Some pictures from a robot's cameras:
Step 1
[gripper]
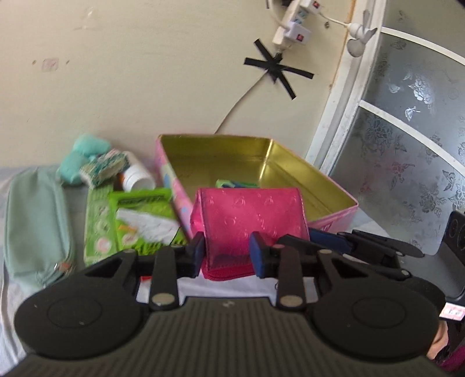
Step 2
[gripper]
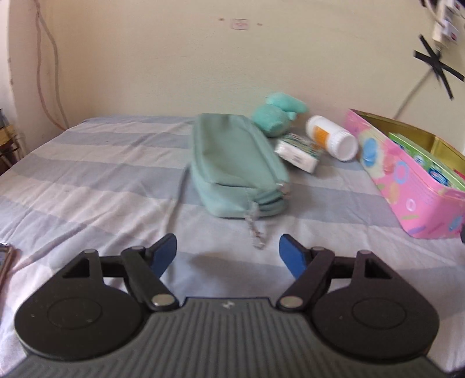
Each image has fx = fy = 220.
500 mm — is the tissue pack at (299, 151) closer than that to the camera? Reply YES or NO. YES
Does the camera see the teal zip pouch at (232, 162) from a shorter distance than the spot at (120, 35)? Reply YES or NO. YES
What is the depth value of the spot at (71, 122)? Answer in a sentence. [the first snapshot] It's about 345 mm away.
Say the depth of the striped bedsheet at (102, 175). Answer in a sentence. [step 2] The camera is 263 mm from the striped bedsheet at (102, 175).
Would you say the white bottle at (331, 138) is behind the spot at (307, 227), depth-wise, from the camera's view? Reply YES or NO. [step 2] YES
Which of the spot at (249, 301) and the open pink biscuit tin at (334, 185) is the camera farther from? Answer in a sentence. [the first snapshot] I'd go with the open pink biscuit tin at (334, 185).
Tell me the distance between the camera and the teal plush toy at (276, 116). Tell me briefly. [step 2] Somewhere near 350 mm.
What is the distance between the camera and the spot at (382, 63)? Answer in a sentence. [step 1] The spot at (382, 63) sits about 453 mm away.
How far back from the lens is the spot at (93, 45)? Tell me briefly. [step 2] 384 mm.
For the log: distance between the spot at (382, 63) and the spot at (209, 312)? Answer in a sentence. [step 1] That's roughly 752 mm.
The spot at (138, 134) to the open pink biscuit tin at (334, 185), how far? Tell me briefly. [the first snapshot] approx 426 mm
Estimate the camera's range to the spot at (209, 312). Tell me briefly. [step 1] Close to 56 mm.
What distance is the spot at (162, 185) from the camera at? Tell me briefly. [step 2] Somewhere near 248 mm.
